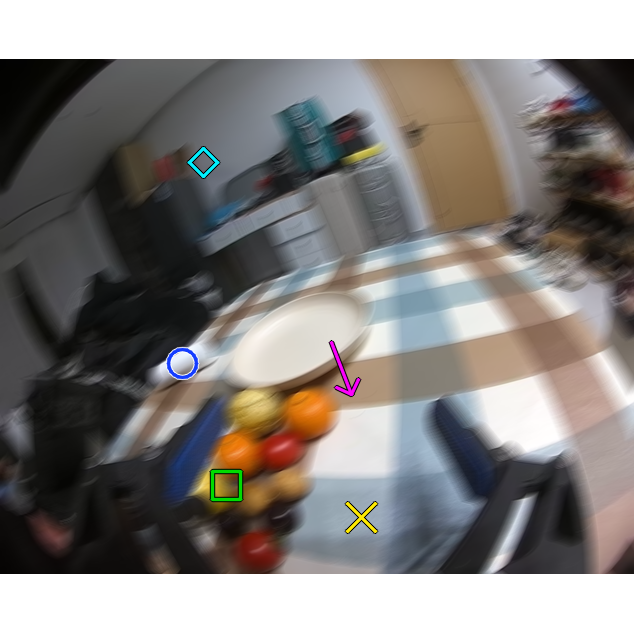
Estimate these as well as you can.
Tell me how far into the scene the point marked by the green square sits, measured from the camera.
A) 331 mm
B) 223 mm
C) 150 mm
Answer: C
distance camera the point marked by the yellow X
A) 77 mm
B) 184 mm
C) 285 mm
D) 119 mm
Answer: D
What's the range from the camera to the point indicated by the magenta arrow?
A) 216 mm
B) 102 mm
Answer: A
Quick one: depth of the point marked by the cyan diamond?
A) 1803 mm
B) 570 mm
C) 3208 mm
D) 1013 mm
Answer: A
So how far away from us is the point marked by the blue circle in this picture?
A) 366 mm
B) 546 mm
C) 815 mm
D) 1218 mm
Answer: A
